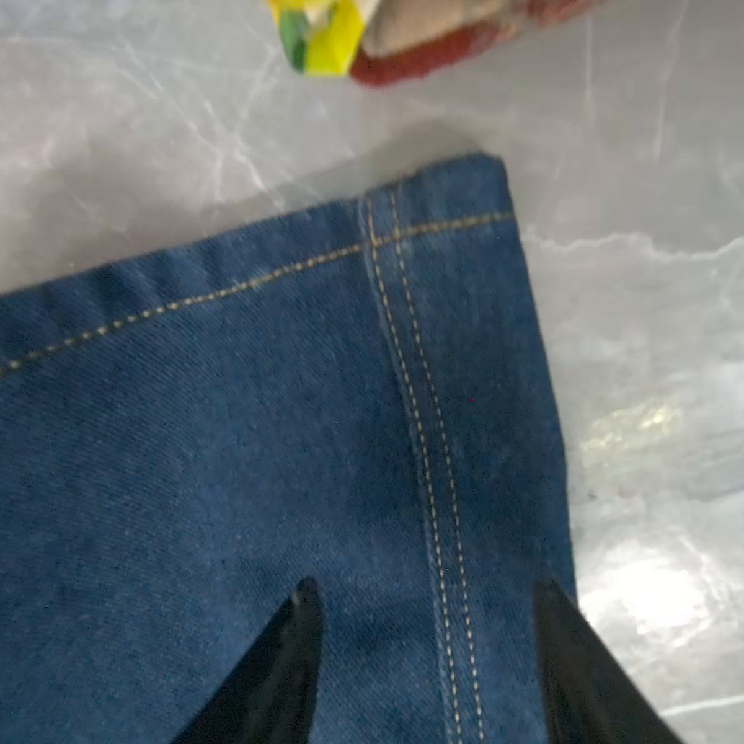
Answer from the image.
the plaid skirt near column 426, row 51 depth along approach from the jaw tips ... 6.1 centimetres
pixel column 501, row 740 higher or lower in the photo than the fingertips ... lower
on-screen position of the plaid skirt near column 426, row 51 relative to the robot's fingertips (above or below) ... above
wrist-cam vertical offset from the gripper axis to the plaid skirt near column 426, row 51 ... up 10.5 centimetres
